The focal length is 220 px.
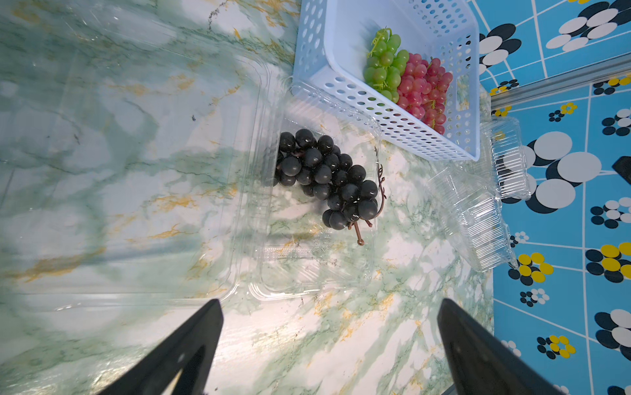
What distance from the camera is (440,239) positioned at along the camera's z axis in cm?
45.7

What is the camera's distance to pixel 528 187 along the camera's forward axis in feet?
2.19

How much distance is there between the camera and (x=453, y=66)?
435 millimetres

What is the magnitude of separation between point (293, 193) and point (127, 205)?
140mm

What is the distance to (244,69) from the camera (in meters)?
0.22

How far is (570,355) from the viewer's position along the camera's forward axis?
553 millimetres

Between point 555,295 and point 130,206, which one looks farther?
point 555,295

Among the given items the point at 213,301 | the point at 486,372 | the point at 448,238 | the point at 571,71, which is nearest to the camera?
the point at 486,372

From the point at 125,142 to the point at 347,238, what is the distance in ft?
0.79

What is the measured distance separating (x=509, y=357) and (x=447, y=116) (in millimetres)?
449

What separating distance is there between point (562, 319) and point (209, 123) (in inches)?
35.17

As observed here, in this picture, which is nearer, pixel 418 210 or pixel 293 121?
pixel 293 121

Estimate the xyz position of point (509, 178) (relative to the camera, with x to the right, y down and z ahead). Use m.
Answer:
(0.589, -0.021, 0.710)

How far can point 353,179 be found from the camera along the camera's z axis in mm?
243

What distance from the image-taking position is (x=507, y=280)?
66.9cm

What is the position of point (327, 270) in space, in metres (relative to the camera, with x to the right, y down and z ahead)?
(0.003, 0.096, 0.270)

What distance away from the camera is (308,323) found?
0.25 meters
